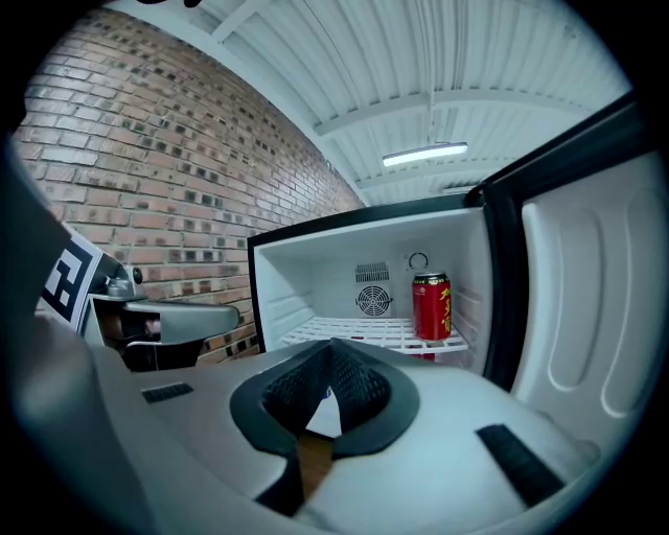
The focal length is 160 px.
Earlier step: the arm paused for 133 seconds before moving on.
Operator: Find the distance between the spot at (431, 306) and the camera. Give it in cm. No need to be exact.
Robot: 22
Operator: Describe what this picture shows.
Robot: A fisheye view over a gripper shows an open mini fridge with a red can on its white wire shelf, beside a brick wall and under a white ribbed ceiling with a lit tube light.
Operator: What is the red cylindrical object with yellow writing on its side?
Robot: It is a drink can.
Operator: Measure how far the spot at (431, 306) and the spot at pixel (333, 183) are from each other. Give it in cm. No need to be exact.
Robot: 184
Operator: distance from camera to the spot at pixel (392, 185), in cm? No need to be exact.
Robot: 292
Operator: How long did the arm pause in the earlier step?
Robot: It paused for 133 seconds.
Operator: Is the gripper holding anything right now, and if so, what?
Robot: No, the gripper doesn't appear to be holding anything.
